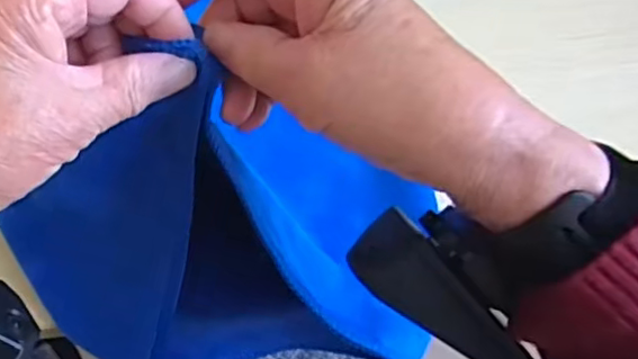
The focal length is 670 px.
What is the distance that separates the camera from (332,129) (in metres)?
0.221

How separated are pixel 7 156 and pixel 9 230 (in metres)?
0.165

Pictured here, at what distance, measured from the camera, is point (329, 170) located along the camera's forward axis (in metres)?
0.406

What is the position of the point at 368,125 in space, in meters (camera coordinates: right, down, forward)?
(0.014, -0.017, 0.217)

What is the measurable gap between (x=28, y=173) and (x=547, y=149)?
0.526ft

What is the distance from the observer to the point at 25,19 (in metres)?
0.193

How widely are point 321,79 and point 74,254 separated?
190mm

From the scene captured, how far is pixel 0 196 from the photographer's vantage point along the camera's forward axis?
202mm

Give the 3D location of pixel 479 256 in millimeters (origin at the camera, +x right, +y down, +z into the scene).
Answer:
(52, 26, 246)

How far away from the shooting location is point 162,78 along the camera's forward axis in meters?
0.239

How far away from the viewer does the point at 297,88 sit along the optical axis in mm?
220

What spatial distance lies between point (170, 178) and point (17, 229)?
11.4 centimetres

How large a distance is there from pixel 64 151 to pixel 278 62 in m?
0.078

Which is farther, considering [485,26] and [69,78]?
[485,26]

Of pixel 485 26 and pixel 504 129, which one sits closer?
pixel 504 129

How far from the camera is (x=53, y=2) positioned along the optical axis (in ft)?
0.650

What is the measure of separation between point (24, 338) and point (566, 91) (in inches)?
15.16

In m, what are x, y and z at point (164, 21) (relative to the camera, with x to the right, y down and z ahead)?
(-0.056, -0.058, 0.237)

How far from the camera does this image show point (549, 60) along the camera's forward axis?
1.613 feet

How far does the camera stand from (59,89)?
0.204 m
